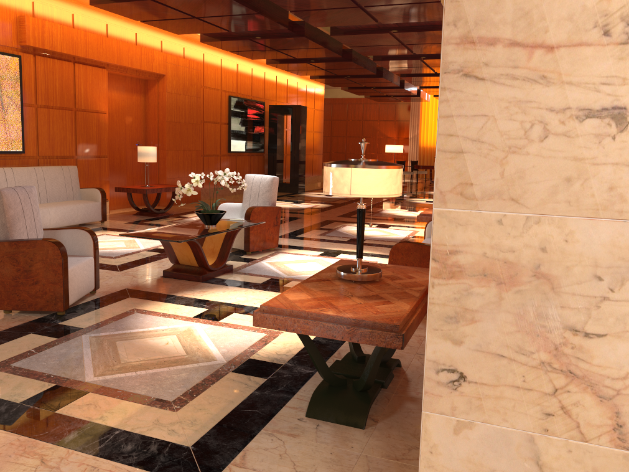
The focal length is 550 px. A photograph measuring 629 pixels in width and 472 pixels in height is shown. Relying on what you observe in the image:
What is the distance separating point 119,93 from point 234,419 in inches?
372

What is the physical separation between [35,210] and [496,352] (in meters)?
4.25

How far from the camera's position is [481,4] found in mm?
1418

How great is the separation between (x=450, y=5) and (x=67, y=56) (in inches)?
357

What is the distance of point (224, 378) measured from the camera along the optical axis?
3.26 m

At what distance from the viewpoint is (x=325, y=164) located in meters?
3.05

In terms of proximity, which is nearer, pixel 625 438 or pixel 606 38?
pixel 606 38

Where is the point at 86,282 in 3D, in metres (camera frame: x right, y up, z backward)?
(-1.92, -0.39, -4.66)

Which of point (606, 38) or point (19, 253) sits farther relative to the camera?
point (19, 253)

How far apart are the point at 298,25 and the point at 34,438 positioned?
8589 millimetres

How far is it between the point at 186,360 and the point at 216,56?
36.5ft

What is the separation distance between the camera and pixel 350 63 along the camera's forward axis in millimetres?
12655

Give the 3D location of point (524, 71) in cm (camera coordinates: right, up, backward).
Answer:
(54, 42, -140)

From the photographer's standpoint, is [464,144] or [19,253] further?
[19,253]

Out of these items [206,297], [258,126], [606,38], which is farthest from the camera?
[258,126]

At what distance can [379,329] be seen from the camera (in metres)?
2.43

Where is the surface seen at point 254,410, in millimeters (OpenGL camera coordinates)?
(-308, -899, -2884)

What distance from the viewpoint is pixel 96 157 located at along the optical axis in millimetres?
9850

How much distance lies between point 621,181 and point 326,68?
12.8 m

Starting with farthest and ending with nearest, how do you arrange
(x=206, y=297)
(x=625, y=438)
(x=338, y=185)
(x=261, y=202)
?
(x=261, y=202), (x=206, y=297), (x=338, y=185), (x=625, y=438)

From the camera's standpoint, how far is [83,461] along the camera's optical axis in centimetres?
239

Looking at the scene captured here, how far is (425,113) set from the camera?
2541 centimetres

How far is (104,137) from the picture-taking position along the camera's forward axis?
32.7 feet
